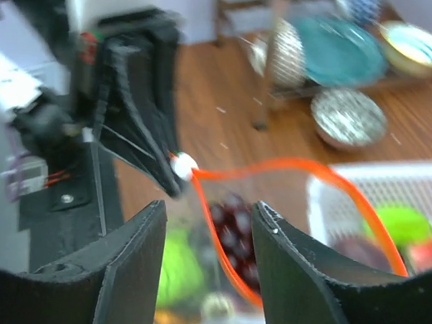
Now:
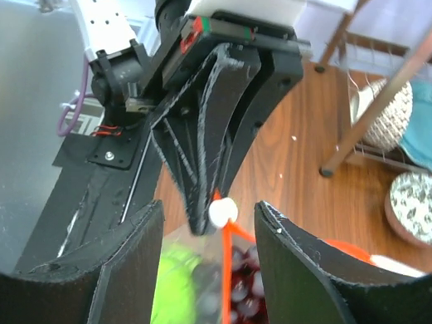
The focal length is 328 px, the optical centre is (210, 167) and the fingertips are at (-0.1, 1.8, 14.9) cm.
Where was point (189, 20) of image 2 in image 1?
[80, 36]
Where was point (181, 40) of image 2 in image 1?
[83, 55]
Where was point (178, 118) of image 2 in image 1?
[114, 120]
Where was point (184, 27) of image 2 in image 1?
[76, 43]
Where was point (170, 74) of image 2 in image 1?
[90, 85]
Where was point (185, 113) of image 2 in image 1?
[118, 112]
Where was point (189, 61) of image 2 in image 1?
[99, 67]
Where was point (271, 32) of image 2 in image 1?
[142, 15]
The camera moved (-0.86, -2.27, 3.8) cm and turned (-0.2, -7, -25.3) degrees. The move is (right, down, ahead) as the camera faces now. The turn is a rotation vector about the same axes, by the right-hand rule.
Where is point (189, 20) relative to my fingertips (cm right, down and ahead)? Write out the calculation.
Same point in image 1: (80, 36)
Lens distortion: too large to triangulate
Depth: about 15.0 cm
Right of the camera = (x - centre x) * depth / focal length = (189 - 210) * 15.0 / 328 = -1.0 cm
Down from the camera = (y - centre y) * depth / focal length = (20 - 167) * 15.0 / 328 = -6.7 cm
Offset = (right, down, depth) - fingertips = (-1.0, -6.7, 15.0) - (-0.1, 1.8, 14.9) = (-0.9, -8.5, 0.1) cm
Between the fingers? no
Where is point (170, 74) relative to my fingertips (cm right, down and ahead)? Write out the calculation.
Same point in image 1: (90, 85)
Lens distortion: too large to triangulate
Depth: about 17.2 cm
Right of the camera = (x - centre x) * depth / focal length = (170 - 210) * 17.2 / 328 = -2.1 cm
Down from the camera = (y - centre y) * depth / focal length = (74 - 167) * 17.2 / 328 = -4.9 cm
Offset = (right, down, depth) - fingertips = (-2.1, -4.9, 17.2) - (-0.1, 1.8, 14.9) = (-2.0, -6.7, 2.3) cm
Between the fingers? no
